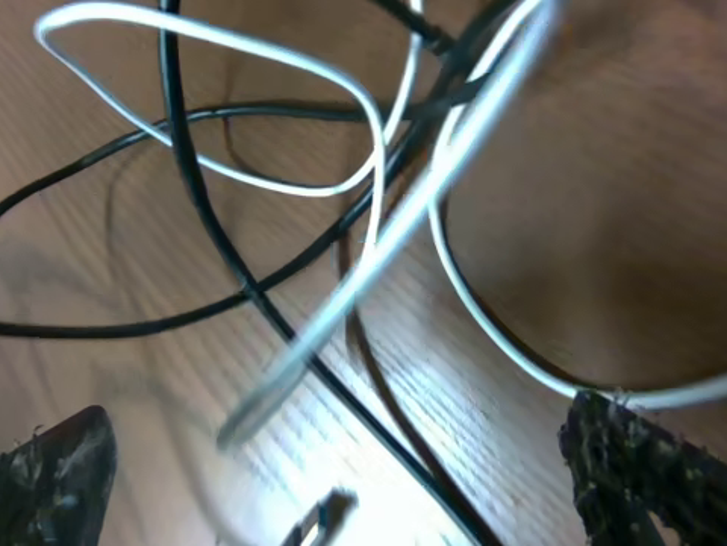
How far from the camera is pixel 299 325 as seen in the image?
0.598 feet

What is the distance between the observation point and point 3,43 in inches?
10.56

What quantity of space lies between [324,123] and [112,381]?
15.2 cm

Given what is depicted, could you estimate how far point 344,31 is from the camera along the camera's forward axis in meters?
0.182

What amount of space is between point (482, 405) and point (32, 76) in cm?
28.4

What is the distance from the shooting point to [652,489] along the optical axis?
0.072 metres

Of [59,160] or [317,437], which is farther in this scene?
[59,160]

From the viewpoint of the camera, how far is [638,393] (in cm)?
14.0

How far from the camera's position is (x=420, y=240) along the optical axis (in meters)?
0.166

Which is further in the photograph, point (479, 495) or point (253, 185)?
point (253, 185)

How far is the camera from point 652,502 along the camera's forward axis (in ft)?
0.237

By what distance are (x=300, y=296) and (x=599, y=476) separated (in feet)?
0.391

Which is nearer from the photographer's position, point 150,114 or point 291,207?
point 291,207

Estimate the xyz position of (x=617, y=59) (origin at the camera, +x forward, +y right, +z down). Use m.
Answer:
(0.146, 0.073, -0.061)

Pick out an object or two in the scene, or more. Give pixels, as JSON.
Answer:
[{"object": "white cable", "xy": [324, 191]}]

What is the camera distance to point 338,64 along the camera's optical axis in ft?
0.596

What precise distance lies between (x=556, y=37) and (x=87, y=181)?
0.701ft

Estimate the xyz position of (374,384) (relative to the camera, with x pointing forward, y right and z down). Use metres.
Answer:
(0.170, 0.003, 0.038)
